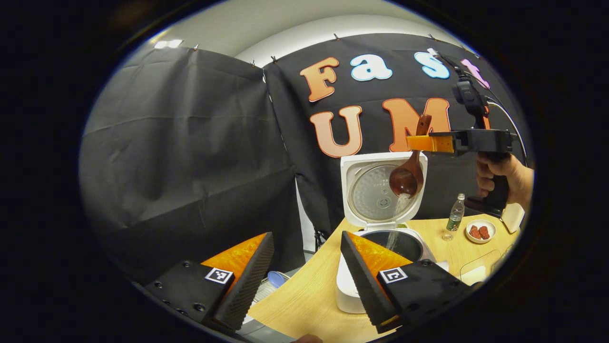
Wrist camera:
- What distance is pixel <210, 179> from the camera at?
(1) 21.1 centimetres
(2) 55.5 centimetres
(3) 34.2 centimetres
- (2) 55.5 centimetres
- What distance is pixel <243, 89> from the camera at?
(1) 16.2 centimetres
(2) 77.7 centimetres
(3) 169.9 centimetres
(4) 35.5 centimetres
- (2) 77.7 centimetres
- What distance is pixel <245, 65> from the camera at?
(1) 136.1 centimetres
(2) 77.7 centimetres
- (2) 77.7 centimetres
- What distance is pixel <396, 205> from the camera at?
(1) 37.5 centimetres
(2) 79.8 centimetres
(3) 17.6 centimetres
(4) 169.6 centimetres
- (1) 37.5 centimetres
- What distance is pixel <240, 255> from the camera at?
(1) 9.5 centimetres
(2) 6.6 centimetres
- (1) 9.5 centimetres
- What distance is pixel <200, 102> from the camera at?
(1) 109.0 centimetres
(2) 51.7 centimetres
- (2) 51.7 centimetres
